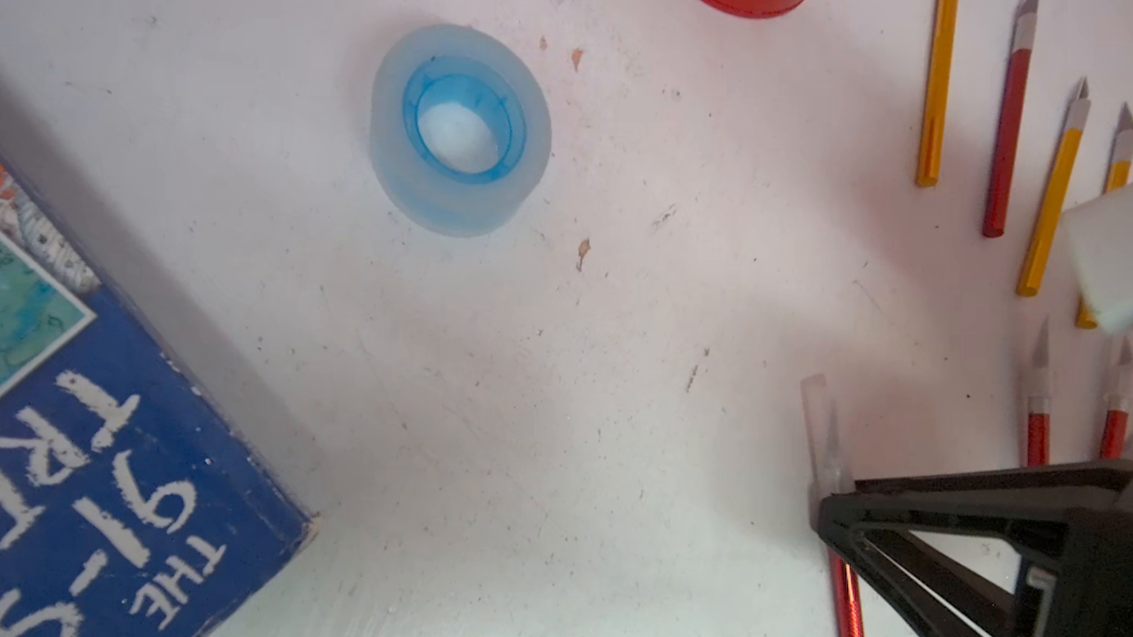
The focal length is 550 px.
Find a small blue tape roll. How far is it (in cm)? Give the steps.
Position in the image: (448, 64)
Endpoints: (370, 130), (550, 130)
Size in the image = 550 - 370 = 180 px
Physical size ~ 5.1 cm
Depth = focal length * physical size / size in the image = 550 * 5.1 / 180 = 15.6 cm
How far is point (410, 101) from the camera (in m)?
0.149
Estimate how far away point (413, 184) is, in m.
0.145
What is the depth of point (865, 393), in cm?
22.0
